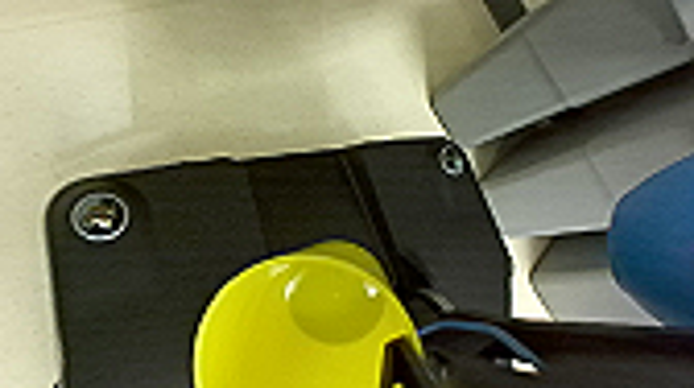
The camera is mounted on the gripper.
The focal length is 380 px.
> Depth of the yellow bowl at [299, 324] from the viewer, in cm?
17.9
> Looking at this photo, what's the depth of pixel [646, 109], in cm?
72.1
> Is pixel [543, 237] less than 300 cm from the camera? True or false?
True
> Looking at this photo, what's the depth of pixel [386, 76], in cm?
105.0
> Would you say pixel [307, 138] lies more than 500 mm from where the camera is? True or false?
True
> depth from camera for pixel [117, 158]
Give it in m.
0.706
